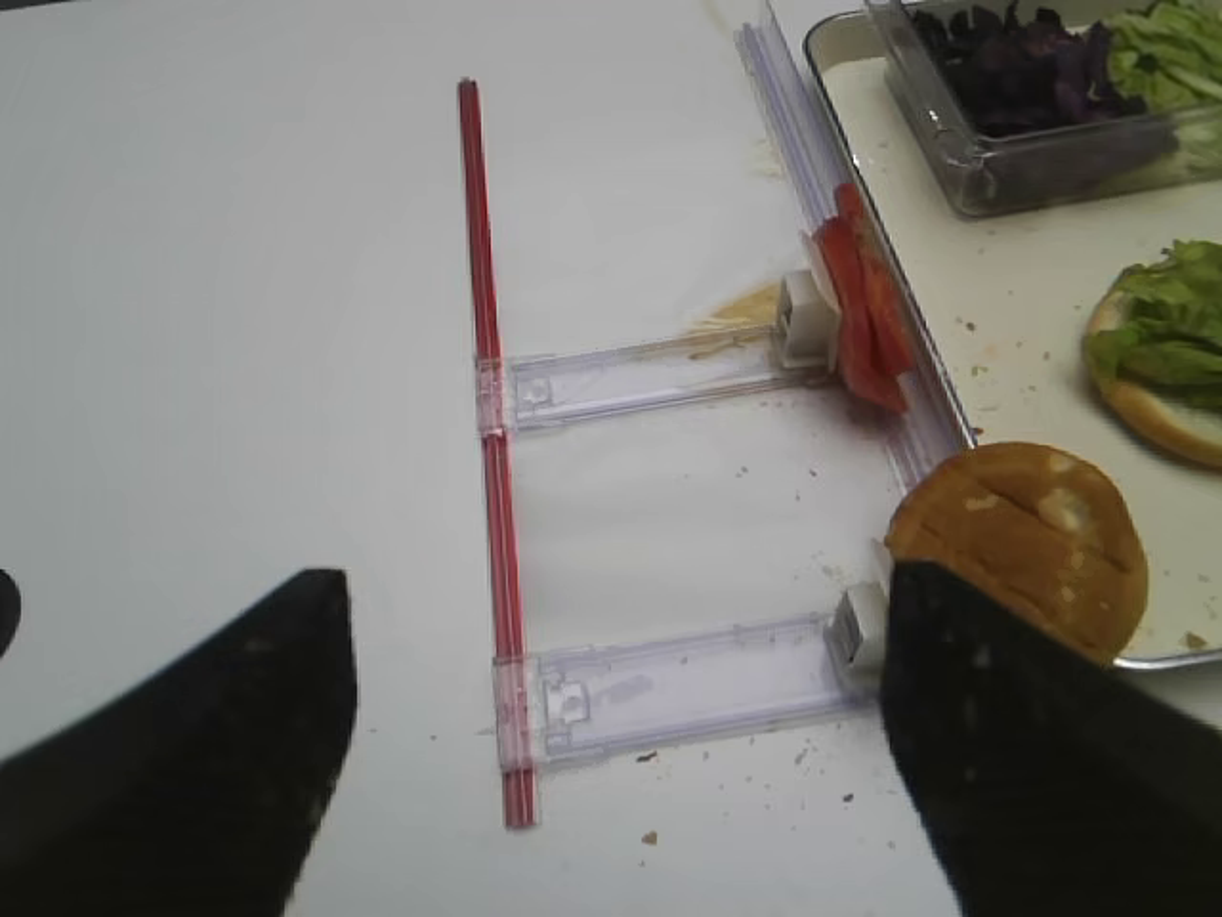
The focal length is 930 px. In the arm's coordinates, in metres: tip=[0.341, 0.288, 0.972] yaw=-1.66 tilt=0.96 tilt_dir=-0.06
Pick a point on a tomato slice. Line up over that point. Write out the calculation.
Tomato slice: at (867, 381)
Where the gripper would land: (639, 876)
Error right in the picture ≈ 0.094 m
Error up in the picture ≈ 0.168 m
Picture right, in the arm's axes = (cos(yaw), sin(yaw)) = (cos(-1.66), sin(-1.66)) = (-0.089, -0.996)
Picture up, in the arm's axes = (-sin(yaw), cos(yaw)) = (0.996, -0.089)
Move = error right × picture right + error up × picture up = 0.094 × (-0.089, -0.996) + 0.168 × (0.996, -0.089) = (0.159, -0.109) m
New position = tip + move = (0.341, 0.288) + (0.159, -0.109) = (0.500, 0.179) m
Distance to move = √(0.159² + (-0.109)²) = 0.193 m
Lined up to begin with (within 0.02 m)? 0.193 ≥ 0.02, so no
